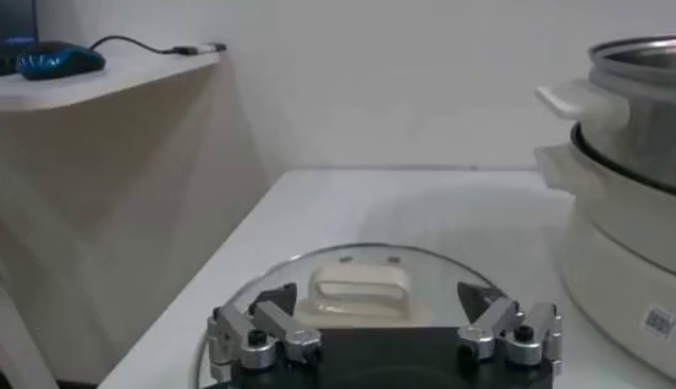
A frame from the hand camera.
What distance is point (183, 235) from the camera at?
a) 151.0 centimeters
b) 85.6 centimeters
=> b
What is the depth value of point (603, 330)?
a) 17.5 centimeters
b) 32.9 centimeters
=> b
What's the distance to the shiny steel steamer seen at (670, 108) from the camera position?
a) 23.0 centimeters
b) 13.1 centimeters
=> a
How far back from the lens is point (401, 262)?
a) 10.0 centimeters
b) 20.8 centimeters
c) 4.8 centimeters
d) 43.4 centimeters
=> d
